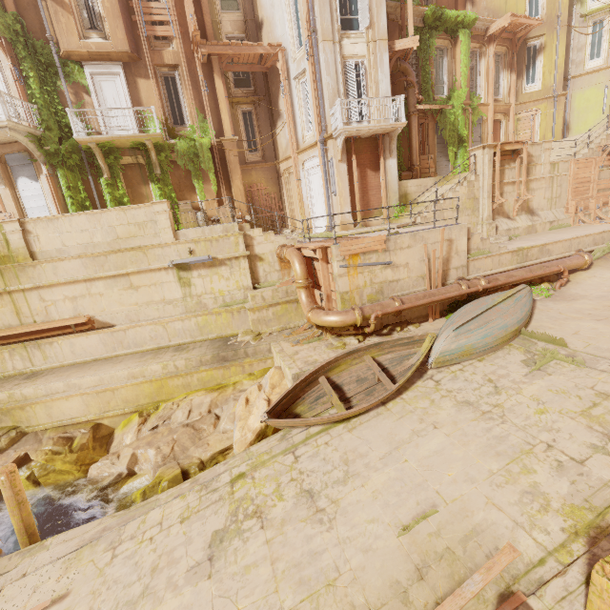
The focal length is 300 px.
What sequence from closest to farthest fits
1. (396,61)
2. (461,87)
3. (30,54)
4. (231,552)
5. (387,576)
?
(387,576) < (231,552) < (30,54) < (396,61) < (461,87)

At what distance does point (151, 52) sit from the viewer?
49.6ft

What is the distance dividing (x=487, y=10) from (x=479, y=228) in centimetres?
1718

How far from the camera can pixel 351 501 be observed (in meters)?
6.13

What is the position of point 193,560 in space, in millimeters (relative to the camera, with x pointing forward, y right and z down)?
(6000, -2184, 5034)

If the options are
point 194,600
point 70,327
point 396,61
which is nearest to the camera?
point 194,600

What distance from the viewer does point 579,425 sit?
6.13 meters

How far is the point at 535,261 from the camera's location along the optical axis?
12.8m

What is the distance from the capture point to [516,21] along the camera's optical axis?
18.3 metres

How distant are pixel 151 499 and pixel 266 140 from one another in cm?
1901

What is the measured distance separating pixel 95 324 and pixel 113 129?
10.0 metres

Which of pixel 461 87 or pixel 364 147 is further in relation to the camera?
pixel 461 87

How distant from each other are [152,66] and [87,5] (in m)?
3.20

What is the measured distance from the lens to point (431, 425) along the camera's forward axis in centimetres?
731

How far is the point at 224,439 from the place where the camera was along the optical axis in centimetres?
966

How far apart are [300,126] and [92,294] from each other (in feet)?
44.0

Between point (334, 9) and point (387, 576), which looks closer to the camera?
point (387, 576)

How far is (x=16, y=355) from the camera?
11.9m

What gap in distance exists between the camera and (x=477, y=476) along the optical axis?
5855mm

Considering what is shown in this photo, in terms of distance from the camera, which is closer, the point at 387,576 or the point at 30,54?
the point at 387,576

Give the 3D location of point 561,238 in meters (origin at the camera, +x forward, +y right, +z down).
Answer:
(13.30, 11.20, -2.89)

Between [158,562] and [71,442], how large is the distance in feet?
20.8

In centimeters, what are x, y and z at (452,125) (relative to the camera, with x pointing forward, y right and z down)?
(1936, 935, -1140)
